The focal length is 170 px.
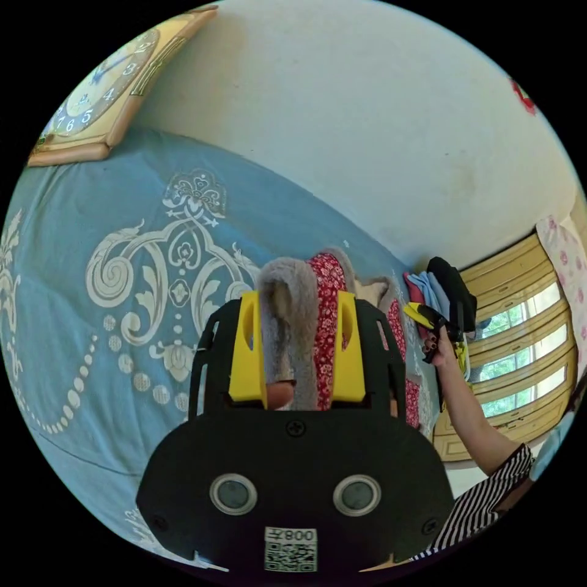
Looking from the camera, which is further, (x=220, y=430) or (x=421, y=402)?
(x=421, y=402)

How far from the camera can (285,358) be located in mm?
206

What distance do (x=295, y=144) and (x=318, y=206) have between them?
0.18m

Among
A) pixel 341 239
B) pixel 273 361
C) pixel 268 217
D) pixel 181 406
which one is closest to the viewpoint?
pixel 181 406

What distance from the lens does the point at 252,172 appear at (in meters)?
0.32

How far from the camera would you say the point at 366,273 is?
488 mm

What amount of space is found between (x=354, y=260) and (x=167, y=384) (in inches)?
18.95

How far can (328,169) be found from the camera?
377mm

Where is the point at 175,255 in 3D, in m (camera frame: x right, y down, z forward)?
(-0.149, -0.053, 0.175)

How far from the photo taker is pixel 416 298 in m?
0.73

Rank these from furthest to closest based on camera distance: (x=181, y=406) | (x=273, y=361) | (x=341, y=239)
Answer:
1. (x=341, y=239)
2. (x=273, y=361)
3. (x=181, y=406)

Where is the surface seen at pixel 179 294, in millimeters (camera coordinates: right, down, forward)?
(-134, -5, 168)

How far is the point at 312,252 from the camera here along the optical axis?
346 mm

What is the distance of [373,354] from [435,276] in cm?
89.1

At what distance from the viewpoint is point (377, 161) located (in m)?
0.35

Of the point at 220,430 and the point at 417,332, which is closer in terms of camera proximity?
the point at 220,430

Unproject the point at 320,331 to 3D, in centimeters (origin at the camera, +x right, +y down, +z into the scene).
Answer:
(3.1, 4.2, 22.1)

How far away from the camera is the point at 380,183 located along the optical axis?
0.42 meters

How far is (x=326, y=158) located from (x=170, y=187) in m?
0.36

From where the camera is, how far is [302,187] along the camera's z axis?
1.384 ft

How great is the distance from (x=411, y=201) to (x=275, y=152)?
1.577 feet

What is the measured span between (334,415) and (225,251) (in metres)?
0.23

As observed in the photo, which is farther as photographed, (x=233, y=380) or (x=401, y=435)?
(x=233, y=380)
